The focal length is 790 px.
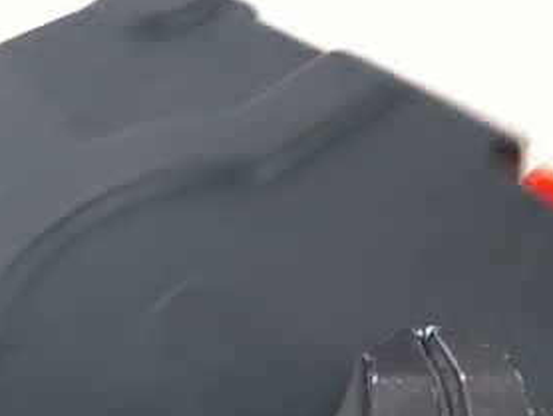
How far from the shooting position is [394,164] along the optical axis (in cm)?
14.7

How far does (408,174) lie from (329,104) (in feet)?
0.089

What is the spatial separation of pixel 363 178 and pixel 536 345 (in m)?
0.047

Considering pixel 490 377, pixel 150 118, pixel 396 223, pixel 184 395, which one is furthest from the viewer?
pixel 150 118

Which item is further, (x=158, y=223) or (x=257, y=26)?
(x=257, y=26)

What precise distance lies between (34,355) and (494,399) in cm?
7.5

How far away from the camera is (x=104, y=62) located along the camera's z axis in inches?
7.22

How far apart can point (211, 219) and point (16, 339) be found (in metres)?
0.037

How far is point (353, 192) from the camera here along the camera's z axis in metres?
0.142

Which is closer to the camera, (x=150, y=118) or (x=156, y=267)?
(x=156, y=267)

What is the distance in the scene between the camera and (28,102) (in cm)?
17.4

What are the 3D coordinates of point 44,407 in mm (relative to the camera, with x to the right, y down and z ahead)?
(-33, 28, 112)

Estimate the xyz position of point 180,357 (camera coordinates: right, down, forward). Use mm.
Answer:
(-14, 22, 116)

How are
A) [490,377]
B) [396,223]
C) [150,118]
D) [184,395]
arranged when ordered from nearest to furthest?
[490,377] < [184,395] < [396,223] < [150,118]

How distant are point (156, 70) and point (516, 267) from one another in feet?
0.306

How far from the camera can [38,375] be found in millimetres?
117

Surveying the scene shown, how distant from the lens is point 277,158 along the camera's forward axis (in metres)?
0.151

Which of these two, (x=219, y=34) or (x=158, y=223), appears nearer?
(x=158, y=223)

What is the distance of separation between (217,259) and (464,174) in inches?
1.90

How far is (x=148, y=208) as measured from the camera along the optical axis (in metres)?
0.141

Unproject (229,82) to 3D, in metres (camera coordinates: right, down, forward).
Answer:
(-0.010, -0.026, 0.175)

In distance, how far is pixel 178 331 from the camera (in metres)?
0.120

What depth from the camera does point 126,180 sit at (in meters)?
0.147
